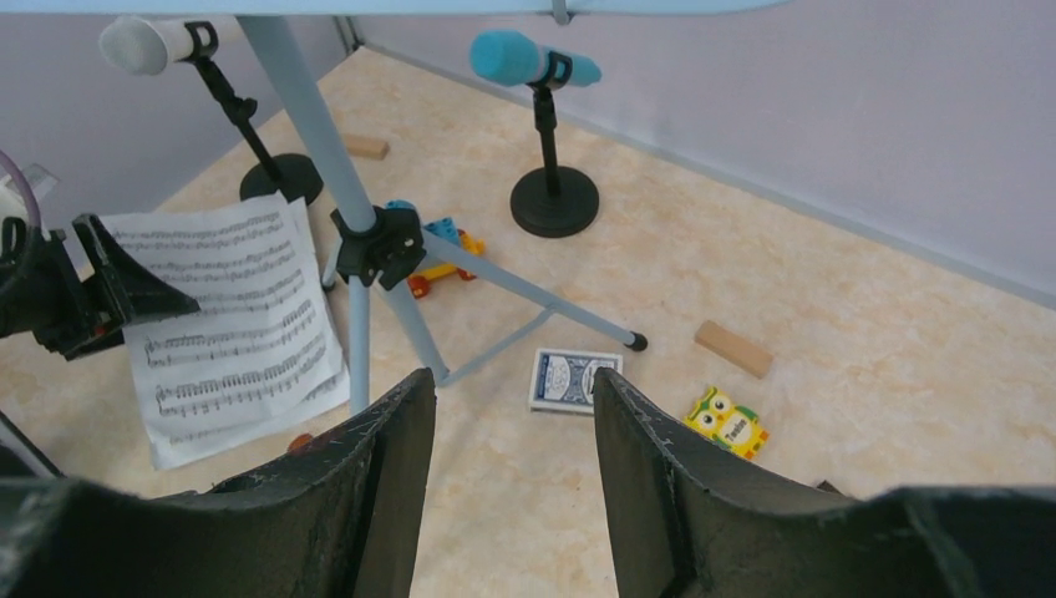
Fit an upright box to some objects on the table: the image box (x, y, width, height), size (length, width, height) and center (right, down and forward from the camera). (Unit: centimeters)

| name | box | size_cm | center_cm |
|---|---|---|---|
| black round stand | [511, 167, 88, 71] | [10.7, 9.9, 1.8] | [3.4, -12.1, 68.3] |

